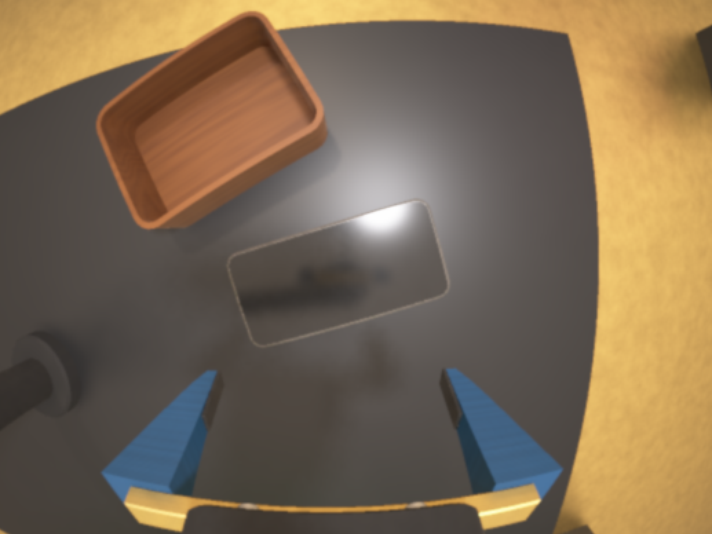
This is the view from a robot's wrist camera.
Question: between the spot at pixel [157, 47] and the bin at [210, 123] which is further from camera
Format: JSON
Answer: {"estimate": "spot at pixel [157, 47]"}

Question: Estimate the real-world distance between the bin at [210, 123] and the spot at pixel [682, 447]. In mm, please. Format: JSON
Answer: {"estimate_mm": 2274}

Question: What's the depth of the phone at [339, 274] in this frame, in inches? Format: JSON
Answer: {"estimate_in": 10.5}

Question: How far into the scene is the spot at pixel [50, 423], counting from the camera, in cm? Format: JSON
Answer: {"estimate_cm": 28.5}

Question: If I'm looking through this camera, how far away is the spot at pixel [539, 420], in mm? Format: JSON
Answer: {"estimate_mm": 295}

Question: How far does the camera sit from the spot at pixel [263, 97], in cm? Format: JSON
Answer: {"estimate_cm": 25.4}

